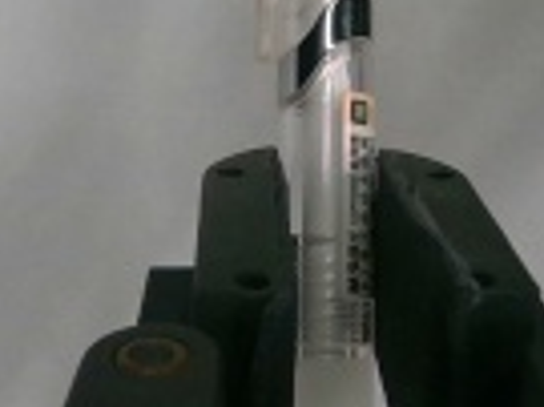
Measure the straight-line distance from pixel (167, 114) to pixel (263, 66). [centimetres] About 2.0 cm
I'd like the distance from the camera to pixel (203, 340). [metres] About 0.077 m
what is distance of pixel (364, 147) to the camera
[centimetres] About 9.7 cm
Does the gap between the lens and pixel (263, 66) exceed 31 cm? No
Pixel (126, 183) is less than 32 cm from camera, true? Yes
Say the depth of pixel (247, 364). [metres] About 0.081 m
